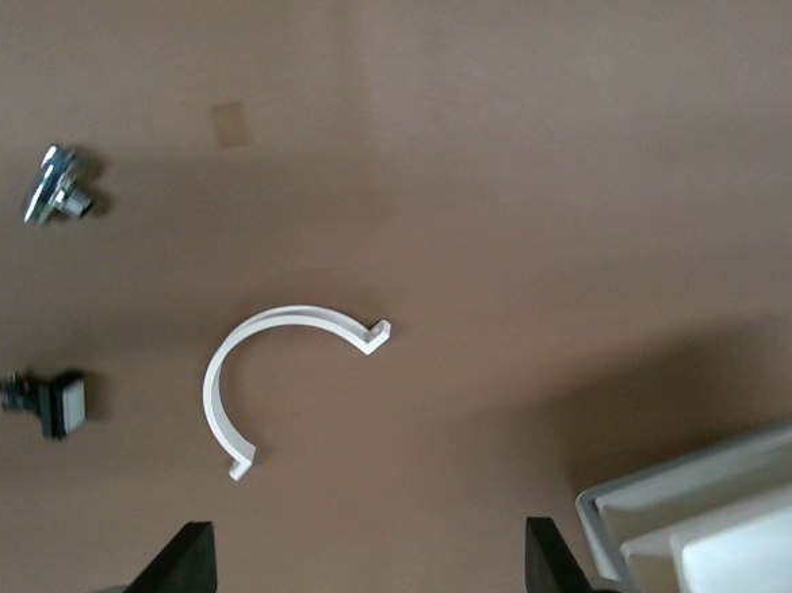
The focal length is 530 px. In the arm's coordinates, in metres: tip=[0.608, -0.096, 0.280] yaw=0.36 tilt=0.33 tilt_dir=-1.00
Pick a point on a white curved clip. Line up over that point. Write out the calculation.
White curved clip: pixel (364, 339)
Going straight down, the gripper lands at: (366, 265)
Error right in the image: about -0.004 m
Error up in the image: about -0.056 m
Image right, in the arm's axes = (cos(yaw), sin(yaw)) = (cos(0.36), sin(0.36)) = (0.936, 0.352)
Image up, in the arm's axes = (-sin(yaw), cos(yaw)) = (-0.352, 0.936)
Move = error right * image right + error up * image up = -0.004 * (0.936, 0.352) + (-0.056) * (-0.352, 0.936) = (0.016, -0.054) m
Target = tip + move = (0.608, -0.096) + (0.016, -0.054) = (0.624, -0.150) m
Distance to move = sqrt(0.016^2 + (-0.054)^2) = 0.056 m
Lined up already (within 0.02 m)? 0.056 >= 0.02, so no
